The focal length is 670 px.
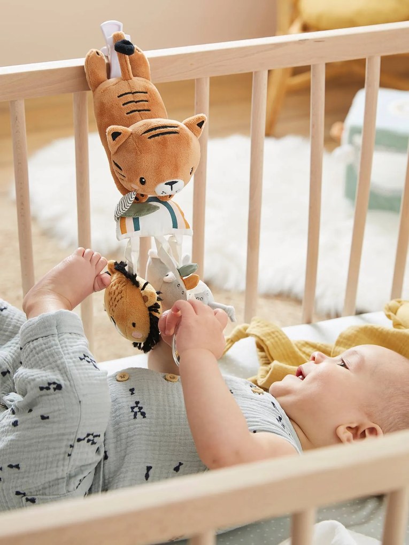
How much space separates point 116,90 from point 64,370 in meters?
0.34

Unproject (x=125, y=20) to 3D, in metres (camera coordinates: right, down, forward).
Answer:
(-0.33, -1.05, 2.80)

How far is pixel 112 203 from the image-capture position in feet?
7.13

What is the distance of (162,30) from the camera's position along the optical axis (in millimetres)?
2881

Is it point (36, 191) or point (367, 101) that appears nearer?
point (367, 101)

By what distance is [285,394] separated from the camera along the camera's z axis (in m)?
0.92

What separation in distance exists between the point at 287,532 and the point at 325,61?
679 mm

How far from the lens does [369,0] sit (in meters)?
2.32

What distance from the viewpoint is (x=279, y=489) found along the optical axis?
0.40 metres

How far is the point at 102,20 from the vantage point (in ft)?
9.10

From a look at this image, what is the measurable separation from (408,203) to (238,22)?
6.90ft

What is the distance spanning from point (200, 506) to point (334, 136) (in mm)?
2106

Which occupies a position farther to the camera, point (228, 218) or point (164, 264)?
point (228, 218)

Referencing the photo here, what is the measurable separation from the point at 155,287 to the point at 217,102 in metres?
2.18

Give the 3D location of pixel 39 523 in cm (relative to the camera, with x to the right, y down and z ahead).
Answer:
(-9, 14, 36)

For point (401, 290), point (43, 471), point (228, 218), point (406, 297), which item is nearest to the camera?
point (43, 471)

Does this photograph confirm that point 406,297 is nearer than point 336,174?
Yes

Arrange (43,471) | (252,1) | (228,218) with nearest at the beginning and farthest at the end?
(43,471)
(228,218)
(252,1)

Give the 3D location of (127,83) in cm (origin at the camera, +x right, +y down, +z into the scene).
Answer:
(-9, -23, 82)

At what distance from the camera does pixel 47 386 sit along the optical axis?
730 mm

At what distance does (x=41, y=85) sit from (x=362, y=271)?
3.76 feet

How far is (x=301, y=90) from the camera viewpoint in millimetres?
3027

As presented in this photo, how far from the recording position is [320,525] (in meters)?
0.72
